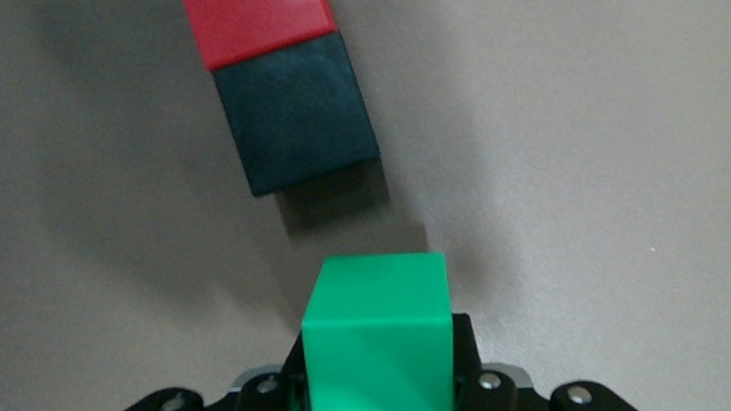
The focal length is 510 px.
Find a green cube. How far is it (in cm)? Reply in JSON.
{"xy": [376, 322], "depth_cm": 12.0}
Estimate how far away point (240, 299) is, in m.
0.165
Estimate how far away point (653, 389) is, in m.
0.178
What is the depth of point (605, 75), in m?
0.176
